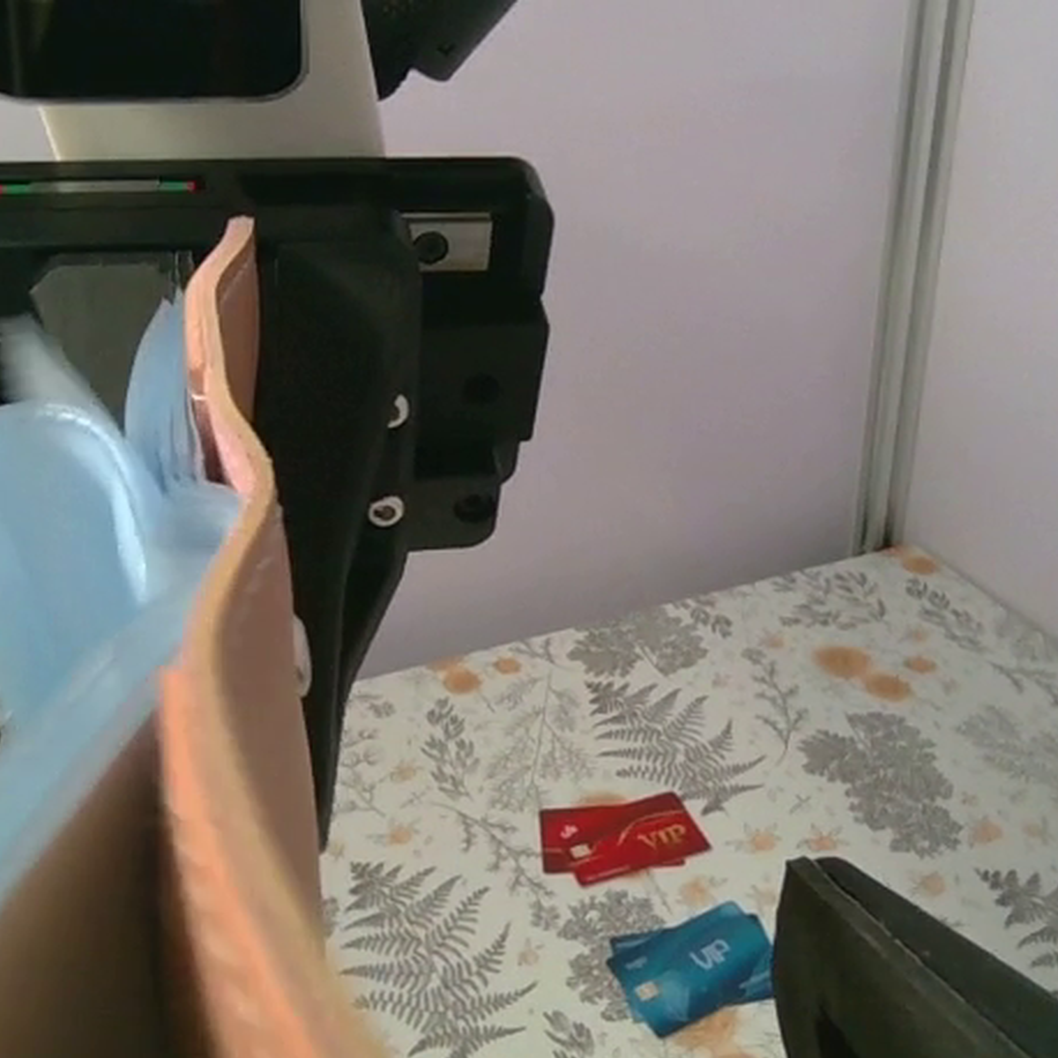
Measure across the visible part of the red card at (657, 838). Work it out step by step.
Actual size ~ 7.3 cm
Edges: (586, 857), (698, 828)
Size in pixels = sqrt((698 - 586)**2 + (857 - 828)**2) = 116 px
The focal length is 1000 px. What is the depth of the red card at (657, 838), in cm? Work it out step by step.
Depth = focal length * actual size / size in pixels = 1000 * 7.3 / 116 = 62.9 cm
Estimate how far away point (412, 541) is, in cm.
18.5
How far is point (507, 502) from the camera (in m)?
0.791
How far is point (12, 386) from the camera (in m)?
0.147
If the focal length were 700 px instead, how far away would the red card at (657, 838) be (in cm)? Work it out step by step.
Depth = focal length * actual size / size in pixels = 700 * 7.3 / 116 = 44.1 cm
